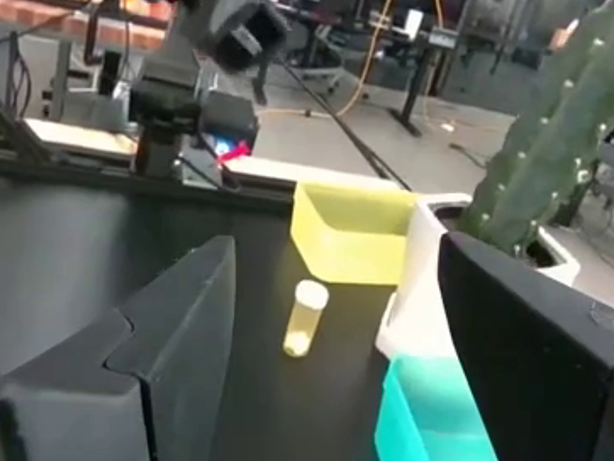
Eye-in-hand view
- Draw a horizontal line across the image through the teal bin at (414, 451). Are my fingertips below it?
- No
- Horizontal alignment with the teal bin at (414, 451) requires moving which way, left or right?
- Right
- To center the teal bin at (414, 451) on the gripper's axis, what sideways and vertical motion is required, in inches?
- Right 2.4 inches; down 8.7 inches
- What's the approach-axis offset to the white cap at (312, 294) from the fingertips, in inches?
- 11.5 inches
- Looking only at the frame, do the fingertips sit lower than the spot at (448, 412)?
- No
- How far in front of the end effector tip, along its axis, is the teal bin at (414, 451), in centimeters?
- 15.6 centimeters
